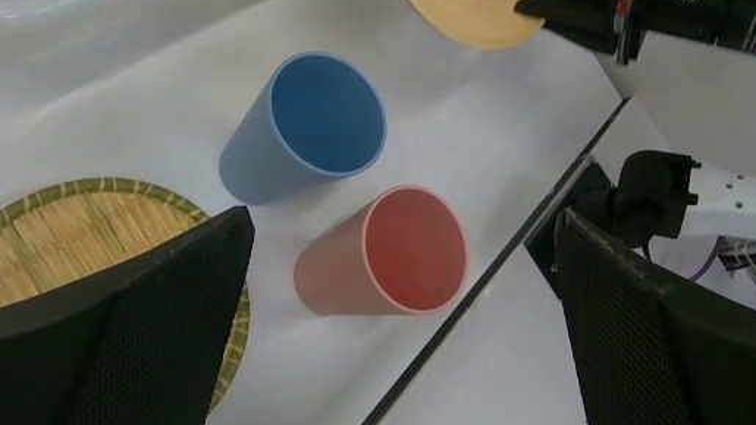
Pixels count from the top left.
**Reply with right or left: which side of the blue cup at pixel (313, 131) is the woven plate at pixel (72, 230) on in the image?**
Left.

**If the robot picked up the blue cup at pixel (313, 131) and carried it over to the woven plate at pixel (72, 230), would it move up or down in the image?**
Down.

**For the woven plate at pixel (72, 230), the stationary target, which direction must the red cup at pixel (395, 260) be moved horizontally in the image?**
Left.

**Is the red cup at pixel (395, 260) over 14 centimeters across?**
No.

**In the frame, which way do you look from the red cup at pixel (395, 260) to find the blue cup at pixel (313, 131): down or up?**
Up.

